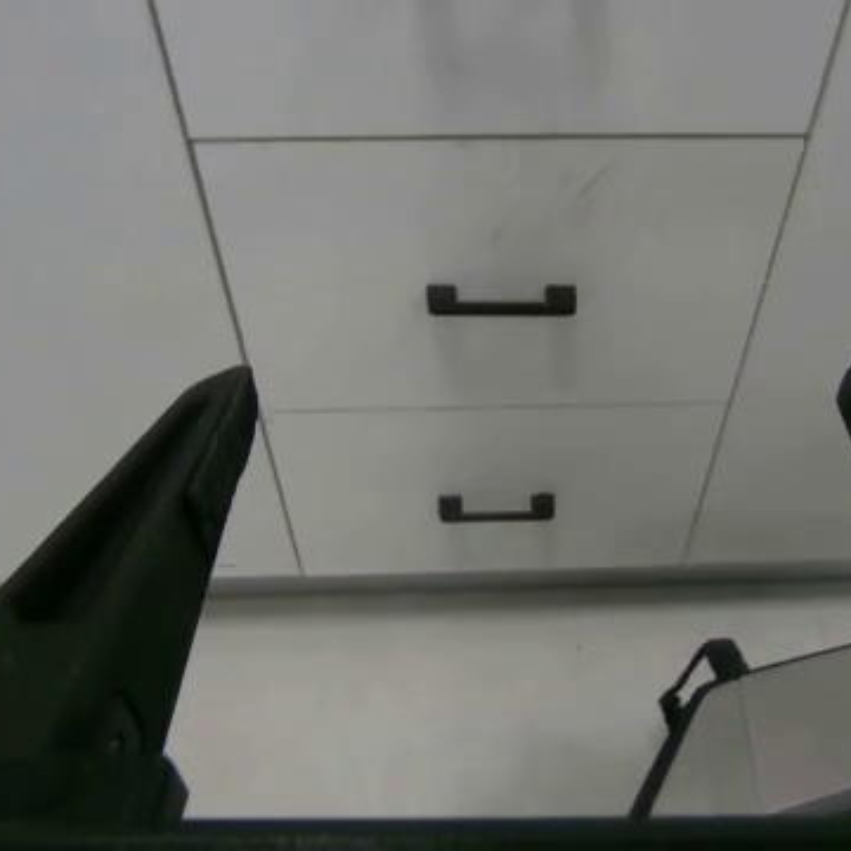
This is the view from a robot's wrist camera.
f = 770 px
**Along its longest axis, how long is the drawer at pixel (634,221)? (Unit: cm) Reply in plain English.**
My estimate is 36.6 centimetres.

